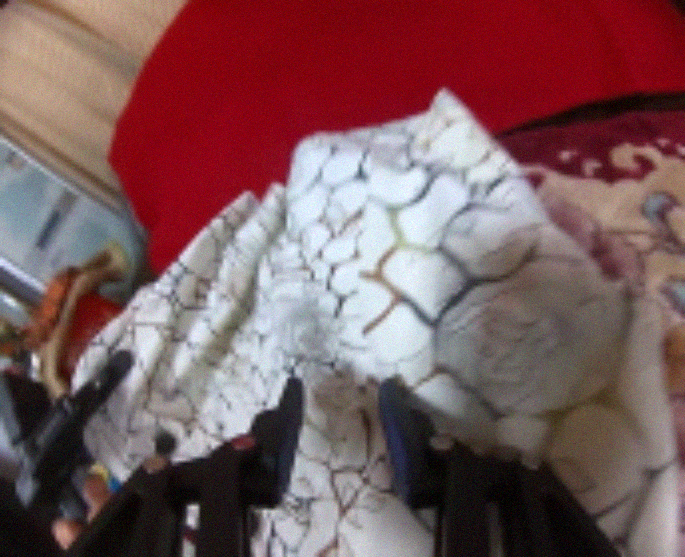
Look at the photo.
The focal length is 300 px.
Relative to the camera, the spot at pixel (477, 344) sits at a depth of 0.106 m.
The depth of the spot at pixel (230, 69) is 0.354 m.
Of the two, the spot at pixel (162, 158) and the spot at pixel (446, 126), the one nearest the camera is the spot at pixel (446, 126).
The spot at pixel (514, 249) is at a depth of 0.110 m.
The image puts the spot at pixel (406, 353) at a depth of 0.121 m.
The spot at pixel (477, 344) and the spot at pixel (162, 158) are 0.666 m apart.
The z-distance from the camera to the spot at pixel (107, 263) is 0.779 m.
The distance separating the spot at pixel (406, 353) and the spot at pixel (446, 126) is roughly 0.146 m.
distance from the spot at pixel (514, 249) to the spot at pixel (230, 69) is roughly 0.460 m
